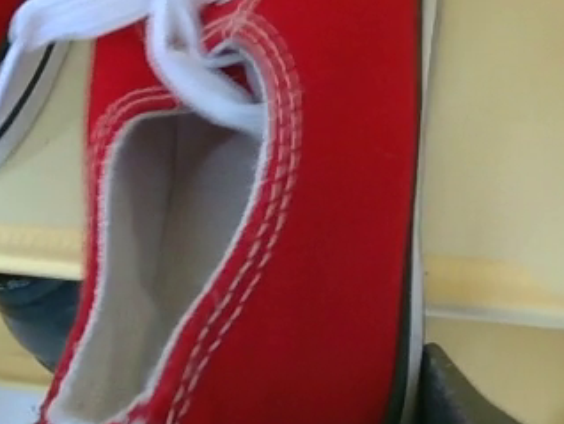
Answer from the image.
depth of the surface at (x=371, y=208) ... 4.9 inches.
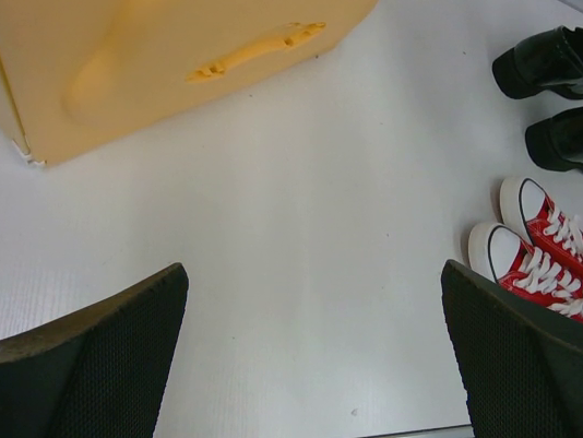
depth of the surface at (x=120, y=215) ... 14.7 inches.
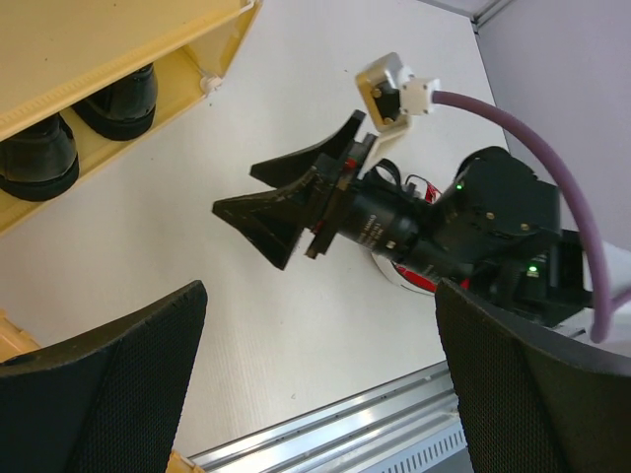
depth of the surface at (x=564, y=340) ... 3.1 inches.
